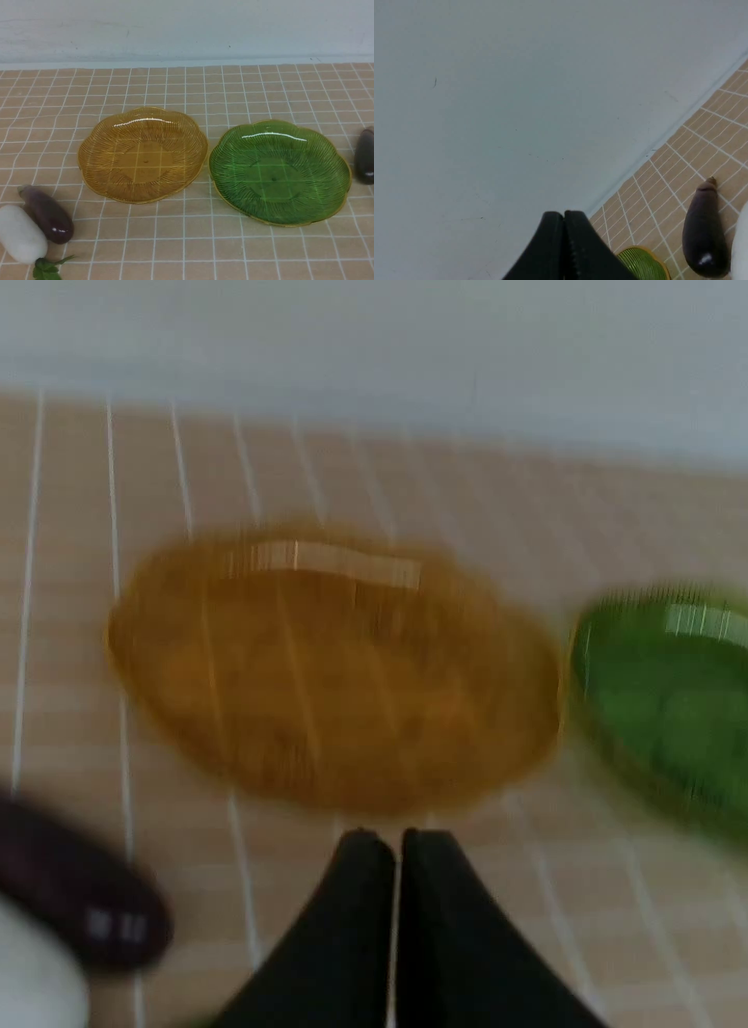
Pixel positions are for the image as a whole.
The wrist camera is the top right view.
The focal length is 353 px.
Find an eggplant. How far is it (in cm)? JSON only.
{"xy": [704, 232], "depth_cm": 36.8}
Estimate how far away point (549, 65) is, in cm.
63.3
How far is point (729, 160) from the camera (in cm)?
48.9
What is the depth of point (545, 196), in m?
0.722
